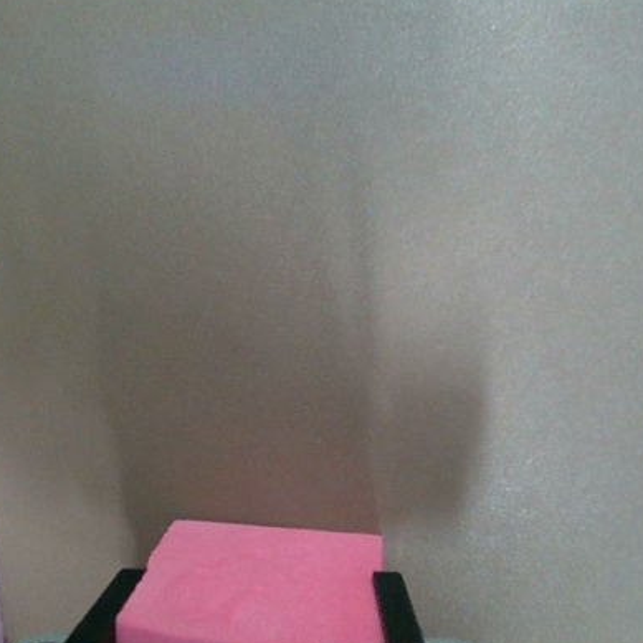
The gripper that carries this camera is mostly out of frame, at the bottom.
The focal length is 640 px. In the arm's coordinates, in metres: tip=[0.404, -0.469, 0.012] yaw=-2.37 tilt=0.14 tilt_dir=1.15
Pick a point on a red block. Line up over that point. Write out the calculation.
Red block: at (245, 632)
Going straight down, the gripper lands at: (259, 624)
Gap right in the picture ≈ 0.004 m
Gap up in the picture ≈ 0.017 m
Picture right, in the arm's axes = (cos(yaw), sin(yaw)) = (cos(-2.37), sin(-2.37)) = (-0.717, -0.697)
Picture up, in the arm's axes = (-sin(yaw), cos(yaw)) = (0.697, -0.717)
Move = gap right × picture right + gap up × picture up = 0.004 × (-0.717, -0.697) + 0.017 × (0.697, -0.717) = (0.009, -0.015) m
Goal = tip + move = (0.404, -0.469) + (0.009, -0.015) = (0.413, -0.484) m
Length of the move = √(0.009² + (-0.015)²) = 0.017 m
Lined up already (within 0.02 m)? 0.017 < 0.02, so yes
